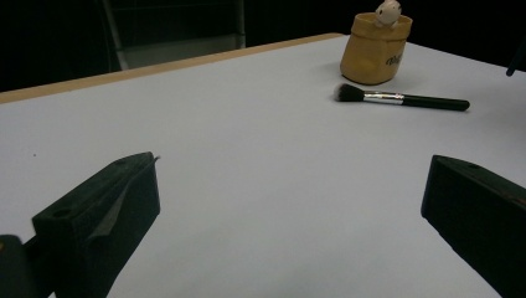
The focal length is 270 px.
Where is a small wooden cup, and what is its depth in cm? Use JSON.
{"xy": [371, 58], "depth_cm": 34.1}
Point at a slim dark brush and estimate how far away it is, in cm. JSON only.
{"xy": [347, 93], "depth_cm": 31.5}
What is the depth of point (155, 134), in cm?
26.1
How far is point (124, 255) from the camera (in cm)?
6.9
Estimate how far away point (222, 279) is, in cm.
14.8
